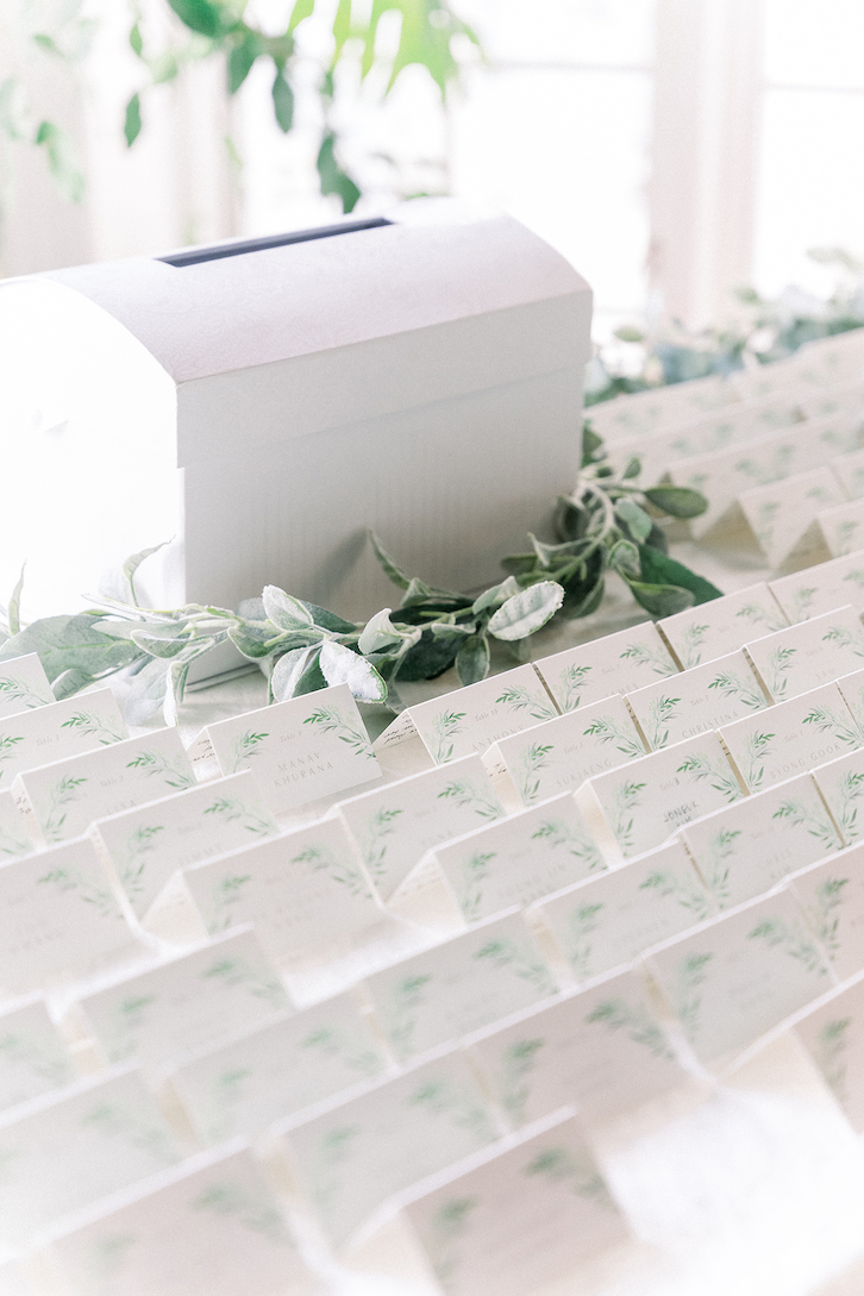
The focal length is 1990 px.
depth from camera for the folded tented card located at [387, 1140]
Measure in millimeters. No need to be exact. Answer in JSON.
=> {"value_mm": 819}
Tell me how long the white paper cardstock located at [289, 889] is, end to end. Measure in millimeters. No need to be exact. Answer in JSON.
=> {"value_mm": 85}
Looking at the green leaf located at [526, 611], how wide is it, in millimeters? No need to be exact. Answer in JSON.
=> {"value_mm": 24}
What is the Euclidean distance between the folded tented card located at [387, 1140] and the white paper cardstock located at [289, 889], in millimeters? No need to be exact. Answer in JSON.
=> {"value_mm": 162}
The folded tented card located at [387, 1140]: how long, in millimeters? No need to be exact. Answer in JSON.
=> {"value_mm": 84}
What's the distance to the white paper cardstock located at [289, 889] from the camera position, in millimeters? No need to be exact. Answer in JSON.
=> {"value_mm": 946}
